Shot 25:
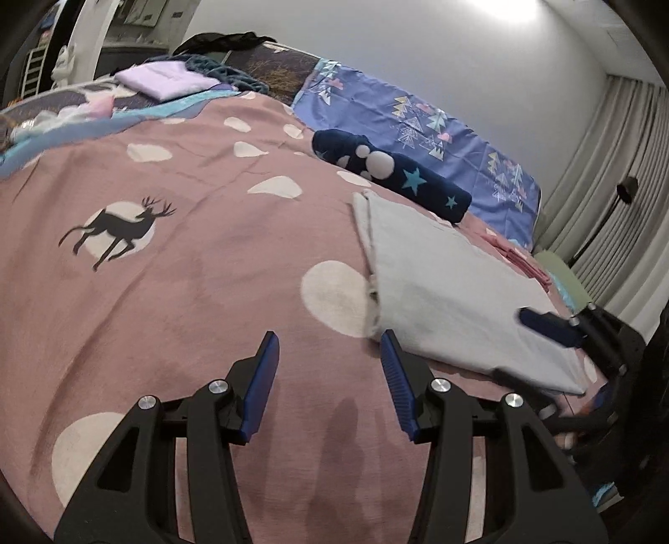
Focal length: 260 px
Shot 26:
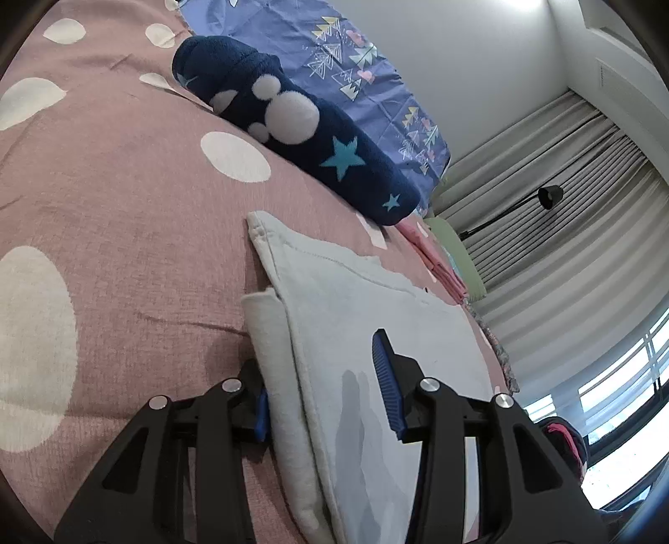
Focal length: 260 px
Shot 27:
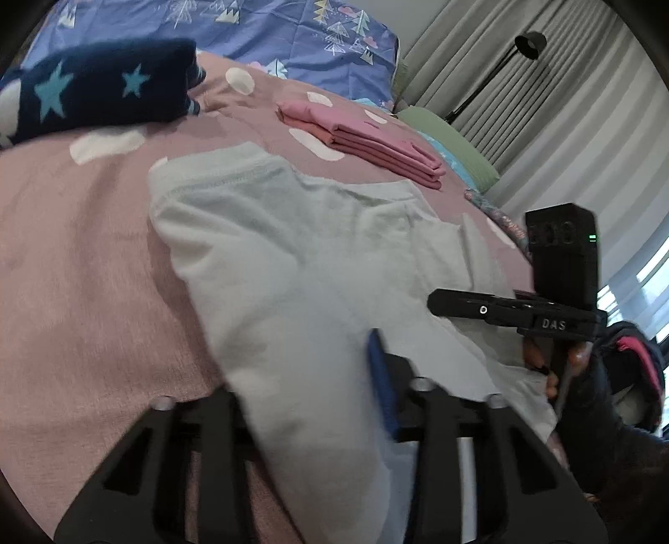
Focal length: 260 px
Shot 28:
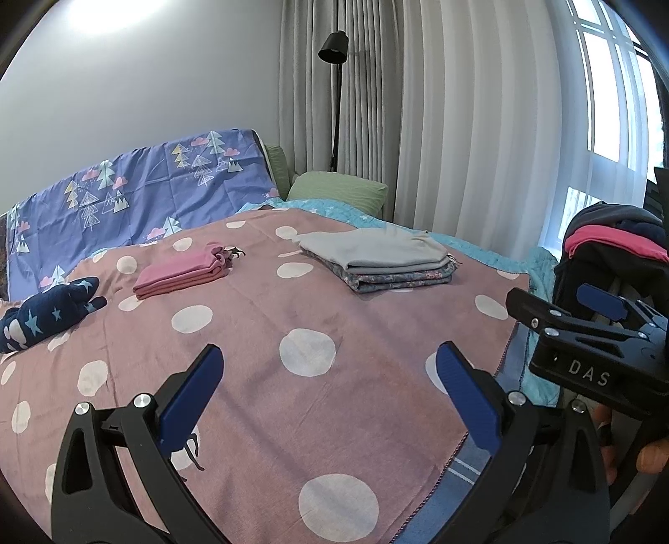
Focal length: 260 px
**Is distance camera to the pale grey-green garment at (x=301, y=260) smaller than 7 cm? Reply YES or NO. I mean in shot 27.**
NO

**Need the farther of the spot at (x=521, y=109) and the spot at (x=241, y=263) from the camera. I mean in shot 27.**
the spot at (x=521, y=109)

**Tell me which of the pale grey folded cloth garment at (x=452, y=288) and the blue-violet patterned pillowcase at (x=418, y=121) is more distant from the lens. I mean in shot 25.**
the blue-violet patterned pillowcase

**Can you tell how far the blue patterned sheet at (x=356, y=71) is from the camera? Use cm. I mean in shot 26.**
approx. 77 cm

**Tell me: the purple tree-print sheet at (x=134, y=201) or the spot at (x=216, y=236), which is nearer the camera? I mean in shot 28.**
the spot at (x=216, y=236)

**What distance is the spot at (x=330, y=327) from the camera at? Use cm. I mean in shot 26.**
approx. 14 cm

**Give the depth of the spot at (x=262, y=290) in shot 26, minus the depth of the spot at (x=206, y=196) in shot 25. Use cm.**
-11 cm

